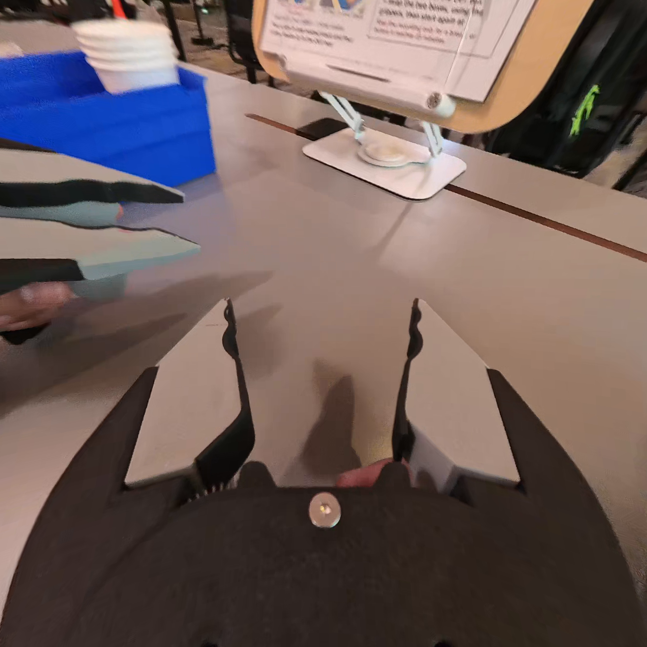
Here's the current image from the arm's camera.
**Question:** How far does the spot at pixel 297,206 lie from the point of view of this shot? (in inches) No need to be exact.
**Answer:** Approximately 13 inches

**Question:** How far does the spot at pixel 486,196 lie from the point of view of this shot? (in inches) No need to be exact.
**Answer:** Approximately 15 inches

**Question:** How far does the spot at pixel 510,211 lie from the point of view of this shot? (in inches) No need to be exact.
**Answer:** Approximately 14 inches

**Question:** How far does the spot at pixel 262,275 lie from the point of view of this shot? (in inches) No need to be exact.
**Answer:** Approximately 10 inches

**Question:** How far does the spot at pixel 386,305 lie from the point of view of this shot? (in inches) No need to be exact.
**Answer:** Approximately 10 inches

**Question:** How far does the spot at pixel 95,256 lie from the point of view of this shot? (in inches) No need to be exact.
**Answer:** Approximately 5 inches

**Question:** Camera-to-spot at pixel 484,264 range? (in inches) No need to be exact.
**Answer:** Approximately 11 inches

